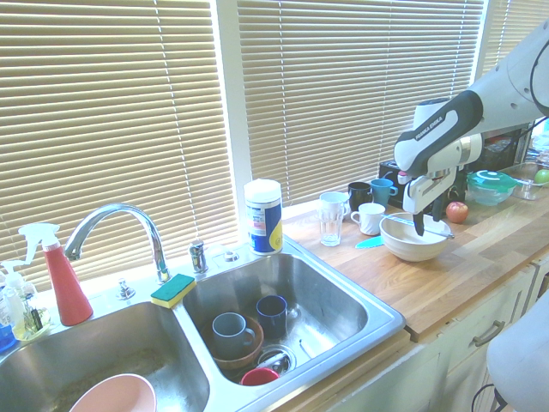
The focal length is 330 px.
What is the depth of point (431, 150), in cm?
61.7
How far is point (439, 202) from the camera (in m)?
0.904
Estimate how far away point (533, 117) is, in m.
0.486
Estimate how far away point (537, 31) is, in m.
0.422
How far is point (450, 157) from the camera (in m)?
0.674
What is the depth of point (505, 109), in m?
0.488
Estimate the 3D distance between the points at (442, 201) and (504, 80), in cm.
47.9
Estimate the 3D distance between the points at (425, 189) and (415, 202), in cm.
4.8
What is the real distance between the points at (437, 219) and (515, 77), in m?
0.538
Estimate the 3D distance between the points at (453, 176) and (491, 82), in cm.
43.6
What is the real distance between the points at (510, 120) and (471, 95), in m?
0.067
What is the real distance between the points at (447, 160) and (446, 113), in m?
0.144
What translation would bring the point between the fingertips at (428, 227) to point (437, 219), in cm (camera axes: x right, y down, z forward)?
3.2, -2.1, 1.2
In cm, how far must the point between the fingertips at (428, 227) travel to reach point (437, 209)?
5.5
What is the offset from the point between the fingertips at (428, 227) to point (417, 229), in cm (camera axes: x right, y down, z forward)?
-4.5, 0.5, -3.2
